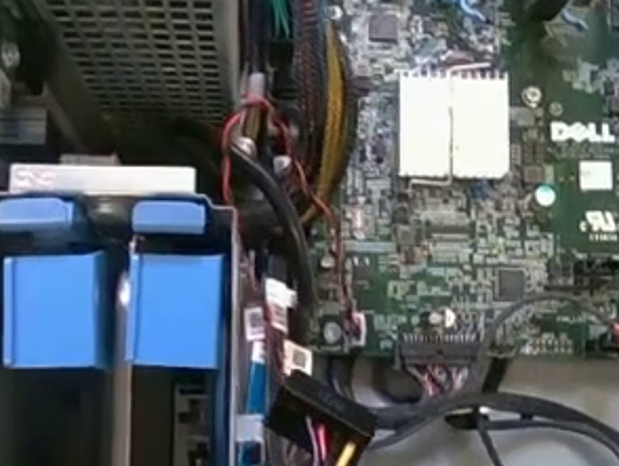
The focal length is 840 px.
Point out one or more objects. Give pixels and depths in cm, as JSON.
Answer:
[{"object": "motherboard", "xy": [531, 146], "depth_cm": 35.3}, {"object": "disk", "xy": [156, 464], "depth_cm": 18.9}]

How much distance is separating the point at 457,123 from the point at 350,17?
2.50 inches

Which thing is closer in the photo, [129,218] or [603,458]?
[129,218]

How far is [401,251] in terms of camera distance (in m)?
0.34

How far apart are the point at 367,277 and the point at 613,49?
141 mm

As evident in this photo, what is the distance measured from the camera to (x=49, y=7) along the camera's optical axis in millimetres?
229

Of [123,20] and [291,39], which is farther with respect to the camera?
[291,39]

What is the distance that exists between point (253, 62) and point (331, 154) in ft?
0.20

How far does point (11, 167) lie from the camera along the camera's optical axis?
198 mm

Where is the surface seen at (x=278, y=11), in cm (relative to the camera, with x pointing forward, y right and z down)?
(32.6, -1.2, -8.2)

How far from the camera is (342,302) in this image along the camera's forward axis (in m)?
0.33

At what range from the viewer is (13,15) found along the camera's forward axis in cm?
23.0

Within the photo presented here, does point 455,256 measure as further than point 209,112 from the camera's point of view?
Yes

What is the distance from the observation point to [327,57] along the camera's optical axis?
28.2 cm

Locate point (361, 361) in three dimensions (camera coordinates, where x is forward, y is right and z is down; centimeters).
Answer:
(33.6, 2.1, 5.2)

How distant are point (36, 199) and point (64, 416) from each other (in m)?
0.13

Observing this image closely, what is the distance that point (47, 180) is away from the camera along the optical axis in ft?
0.65

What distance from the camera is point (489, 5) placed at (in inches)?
14.36
